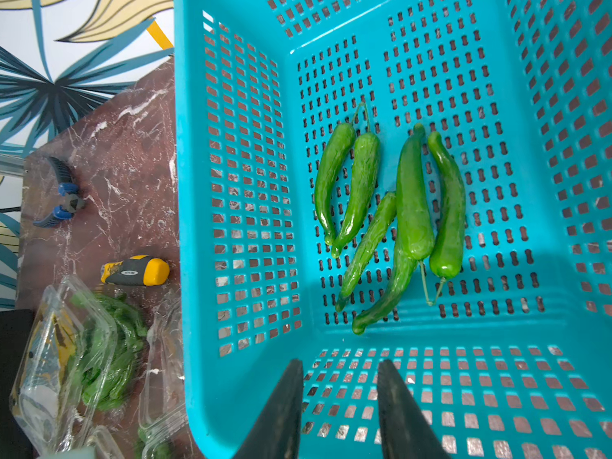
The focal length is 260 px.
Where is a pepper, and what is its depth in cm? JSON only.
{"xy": [384, 217], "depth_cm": 20.0}
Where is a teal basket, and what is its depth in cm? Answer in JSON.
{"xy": [555, 359], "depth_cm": 14.9}
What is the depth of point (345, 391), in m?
0.165
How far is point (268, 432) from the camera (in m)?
0.063
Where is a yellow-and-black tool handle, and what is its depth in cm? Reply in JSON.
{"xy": [144, 270], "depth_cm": 31.7}
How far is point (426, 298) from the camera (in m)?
0.198
